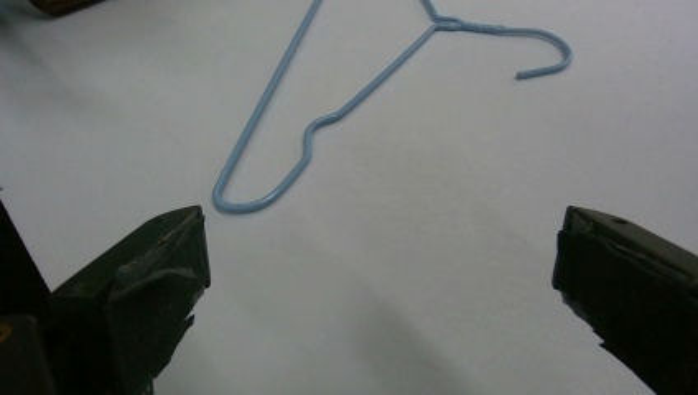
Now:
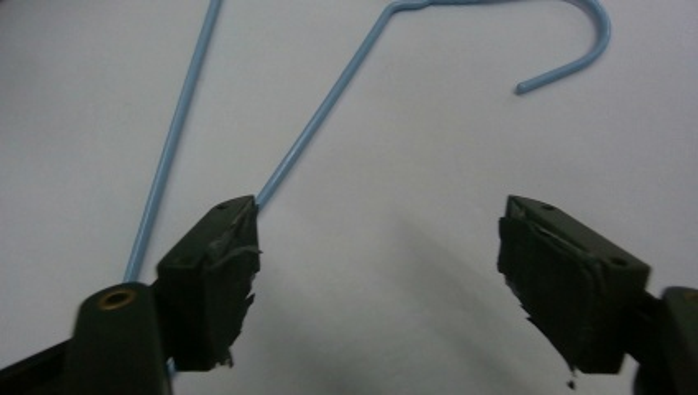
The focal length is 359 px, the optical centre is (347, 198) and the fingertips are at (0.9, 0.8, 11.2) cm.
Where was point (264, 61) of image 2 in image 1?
[346, 43]
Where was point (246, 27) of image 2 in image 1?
[334, 24]
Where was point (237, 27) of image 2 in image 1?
[328, 23]
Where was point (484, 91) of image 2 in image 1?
[496, 76]
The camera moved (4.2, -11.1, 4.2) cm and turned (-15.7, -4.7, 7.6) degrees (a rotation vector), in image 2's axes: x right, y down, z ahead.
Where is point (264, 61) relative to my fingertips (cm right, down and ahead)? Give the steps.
Same point in image 1: (346, 43)
Lens distortion: small
Corrected for the turn = (346, 43) rotated by (15.7, 4.7, -7.6) degrees = (346, -93)
Shift in y = -93 - 61 = -154 px
Pixels from centre = -93 - 198 = -291 px
Depth = (focal length * move down - pixels from centre * move ahead) / shift = (359 * (-11.1) - (-291) * 4.2) / (-154) = (-3984.9 - (-1222.2)) / (-154) = -2762.7 / (-154) = 17.9 cm
Right of the camera = (x - centre x) * depth / focal length = (264 - 347) * 17.9 / 359 = -4.1 cm
Down from the camera = (y - centre y) * depth / focal length = (61 - 198) * 17.9 / 359 = -6.8 cm
Offset = (right, down, depth) - fingertips = (-4.1, -6.8, 17.9) - (0.9, 0.8, 11.2) = (-5.0, -7.6, 6.7) cm
Between the fingers? no
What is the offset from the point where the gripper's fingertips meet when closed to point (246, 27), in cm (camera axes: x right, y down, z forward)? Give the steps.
Same point in image 1: (334, 24)
Lens distortion: small
Corrected for the turn = (334, 24) rotated by (15.7, 4.7, -7.6) degrees = (329, -117)
Shift in y = -117 - 27 = -144 px
Pixels from centre = -117 - 198 = -315 px
Depth = (focal length * move down - pixels from centre * move ahead) / shift = (359 * (-11.1) - (-315) * 4.2) / (-144) = (-3984.9 - (-1323)) / (-144) = -2661.9 / (-144) = 18.5 cm
Right of the camera = (x - centre x) * depth / focal length = (246 - 347) * 18.5 / 359 = -5.2 cm
Down from the camera = (y - centre y) * depth / focal length = (27 - 198) * 18.5 / 359 = -8.8 cm
Offset = (right, down, depth) - fingertips = (-5.2, -8.8, 18.5) - (0.9, 0.8, 11.2) = (-6.1, -9.6, 7.3) cm
Between the fingers? no
